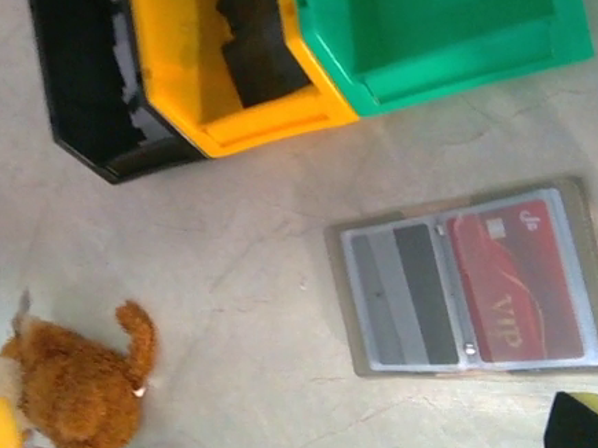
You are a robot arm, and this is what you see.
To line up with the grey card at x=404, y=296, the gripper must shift right.
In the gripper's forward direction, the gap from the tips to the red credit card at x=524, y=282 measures eighteen centimetres.
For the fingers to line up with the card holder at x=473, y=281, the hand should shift eleven centimetres right.
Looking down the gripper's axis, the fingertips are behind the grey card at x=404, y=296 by twenty-one centimetres.
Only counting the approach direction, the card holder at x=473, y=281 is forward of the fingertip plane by nineteen centimetres.
